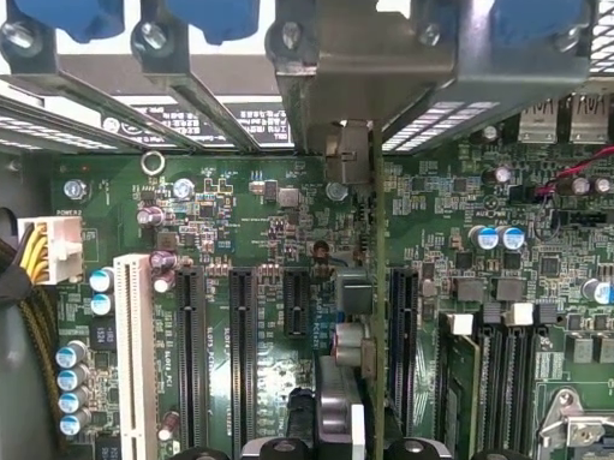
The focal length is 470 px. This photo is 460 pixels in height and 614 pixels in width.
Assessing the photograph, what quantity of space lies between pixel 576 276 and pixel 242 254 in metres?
0.130

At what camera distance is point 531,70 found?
0.072 m

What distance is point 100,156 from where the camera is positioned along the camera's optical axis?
180 millimetres

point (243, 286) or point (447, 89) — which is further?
point (243, 286)

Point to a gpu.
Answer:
(373, 288)

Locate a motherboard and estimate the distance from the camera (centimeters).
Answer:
(226, 203), 18.1 centimeters

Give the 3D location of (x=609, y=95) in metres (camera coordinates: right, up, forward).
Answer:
(0.103, 0.046, 0.161)

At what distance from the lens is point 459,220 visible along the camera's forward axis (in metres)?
0.181

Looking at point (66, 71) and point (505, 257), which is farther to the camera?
point (505, 257)

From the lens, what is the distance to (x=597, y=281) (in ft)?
0.580

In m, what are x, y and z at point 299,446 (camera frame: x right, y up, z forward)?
(-0.002, -0.048, 0.103)

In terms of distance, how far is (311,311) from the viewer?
184 mm

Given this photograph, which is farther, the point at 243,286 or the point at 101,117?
the point at 243,286

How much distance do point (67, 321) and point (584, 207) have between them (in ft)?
0.673

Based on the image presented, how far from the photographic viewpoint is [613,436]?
18.3cm

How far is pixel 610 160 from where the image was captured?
0.591ft

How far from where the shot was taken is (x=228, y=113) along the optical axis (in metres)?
0.110

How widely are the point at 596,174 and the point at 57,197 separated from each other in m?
0.206

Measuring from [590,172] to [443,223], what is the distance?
0.194ft
